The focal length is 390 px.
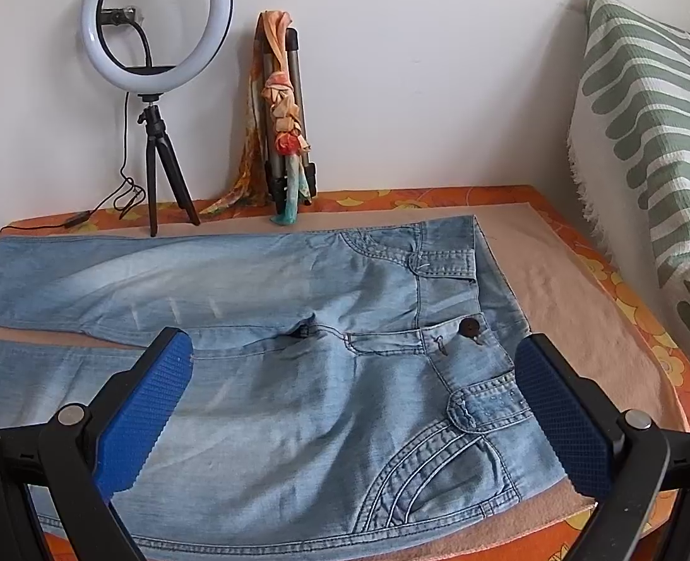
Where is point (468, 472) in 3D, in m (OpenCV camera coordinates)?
(0.095, 0.155, 0.268)

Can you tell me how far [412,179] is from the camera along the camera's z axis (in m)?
0.685

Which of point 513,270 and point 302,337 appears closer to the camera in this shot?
point 302,337

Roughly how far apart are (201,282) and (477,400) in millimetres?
365

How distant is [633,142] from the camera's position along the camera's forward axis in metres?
0.455

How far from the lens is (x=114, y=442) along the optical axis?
0.068 m

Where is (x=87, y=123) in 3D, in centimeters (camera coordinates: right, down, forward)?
(-47.9, -26.8, 55.4)

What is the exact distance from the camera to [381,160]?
0.655 m

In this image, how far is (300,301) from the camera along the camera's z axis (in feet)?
1.488

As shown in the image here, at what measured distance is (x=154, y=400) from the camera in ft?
0.291

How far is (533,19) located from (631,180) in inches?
12.80

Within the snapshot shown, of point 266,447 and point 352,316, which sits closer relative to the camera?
point 266,447

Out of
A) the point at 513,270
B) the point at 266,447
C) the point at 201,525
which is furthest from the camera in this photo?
the point at 513,270

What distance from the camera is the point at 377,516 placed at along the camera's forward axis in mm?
249

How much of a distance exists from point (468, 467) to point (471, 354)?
124 mm

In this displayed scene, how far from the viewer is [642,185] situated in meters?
0.460

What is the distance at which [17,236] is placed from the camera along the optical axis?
22.49 inches

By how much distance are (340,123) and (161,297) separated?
1.292 feet

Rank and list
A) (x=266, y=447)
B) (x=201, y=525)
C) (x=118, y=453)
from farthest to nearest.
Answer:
(x=266, y=447) > (x=201, y=525) > (x=118, y=453)

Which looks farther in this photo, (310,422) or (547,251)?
(547,251)

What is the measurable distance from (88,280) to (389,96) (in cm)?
55.8

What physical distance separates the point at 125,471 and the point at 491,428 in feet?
0.966

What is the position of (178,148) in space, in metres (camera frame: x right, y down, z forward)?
(-0.295, -0.224, 0.608)
